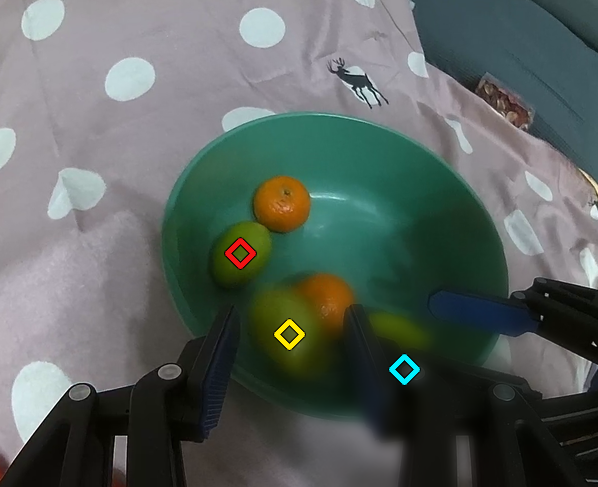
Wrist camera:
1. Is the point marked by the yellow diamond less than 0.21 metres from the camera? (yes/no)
yes
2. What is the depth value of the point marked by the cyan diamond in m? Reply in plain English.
It's roughly 0.080 metres from the lens.
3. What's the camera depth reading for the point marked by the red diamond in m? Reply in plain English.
Somewhere near 0.198 metres.
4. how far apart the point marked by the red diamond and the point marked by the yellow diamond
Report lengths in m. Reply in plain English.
Close to 0.072 metres.
